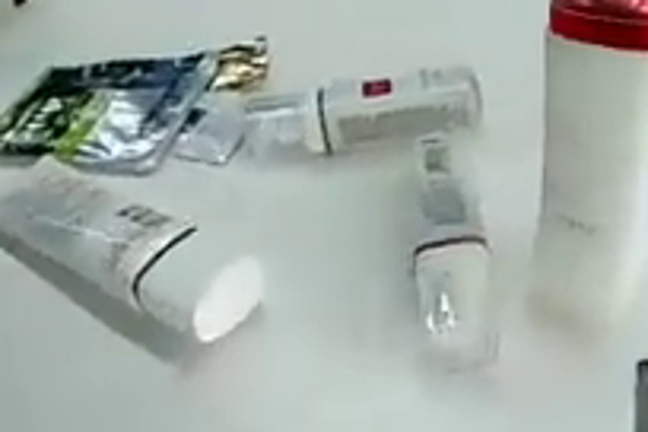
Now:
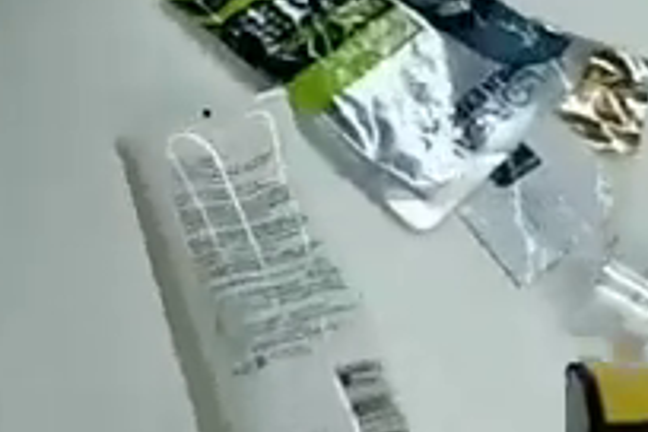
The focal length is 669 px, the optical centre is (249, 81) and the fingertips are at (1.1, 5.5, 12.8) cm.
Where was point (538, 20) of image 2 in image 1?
[181, 55]
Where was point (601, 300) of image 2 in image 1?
[261, 136]
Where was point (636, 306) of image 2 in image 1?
[279, 124]
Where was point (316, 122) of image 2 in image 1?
[73, 160]
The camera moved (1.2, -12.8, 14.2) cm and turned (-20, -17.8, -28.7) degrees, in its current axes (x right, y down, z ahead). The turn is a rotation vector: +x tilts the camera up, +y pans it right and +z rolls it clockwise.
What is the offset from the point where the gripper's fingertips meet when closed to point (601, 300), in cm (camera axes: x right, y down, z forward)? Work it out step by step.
Same point in image 1: (261, 136)
Lens distortion: too large to triangulate
Depth ≈ 18.1 cm
Right of the camera ≈ 11.1 cm
Down from the camera ≈ 6.9 cm
From the fingertips = (right, down, depth) - fingertips = (11.1, 6.9, 18.1) - (1.1, 5.5, 12.8) = (10.0, 1.4, 5.3) cm
Is that point where the fingertips would close? no
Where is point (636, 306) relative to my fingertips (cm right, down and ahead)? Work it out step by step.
Same point in image 1: (279, 124)
Lens distortion: too large to triangulate
Depth ≈ 17.2 cm
Right of the camera ≈ 11.9 cm
Down from the camera ≈ 6.9 cm
From the fingertips = (right, down, depth) - fingertips = (11.9, 6.9, 17.2) - (1.1, 5.5, 12.8) = (10.8, 1.4, 4.4) cm
Is that point where the fingertips would close? no
